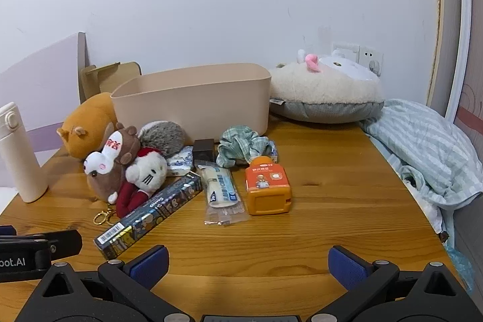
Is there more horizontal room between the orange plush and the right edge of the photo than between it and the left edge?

yes

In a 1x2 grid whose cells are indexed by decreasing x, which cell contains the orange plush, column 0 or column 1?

column 1

